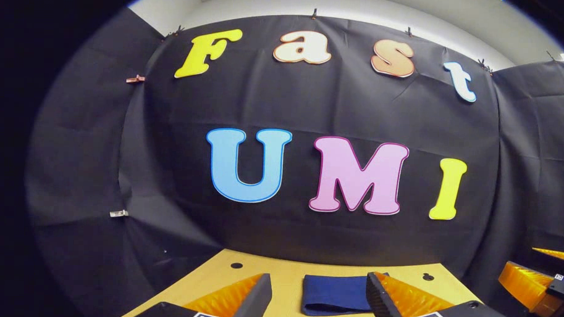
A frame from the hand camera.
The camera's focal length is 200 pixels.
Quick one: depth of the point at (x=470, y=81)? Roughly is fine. 0.58 m
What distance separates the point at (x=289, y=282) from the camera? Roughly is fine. 0.59 m
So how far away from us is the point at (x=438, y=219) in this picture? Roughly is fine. 0.58 m
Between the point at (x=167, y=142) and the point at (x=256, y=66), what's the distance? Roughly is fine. 0.53 m
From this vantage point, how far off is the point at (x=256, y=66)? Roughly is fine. 0.77 m
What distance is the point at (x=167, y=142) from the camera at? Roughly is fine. 0.80 m
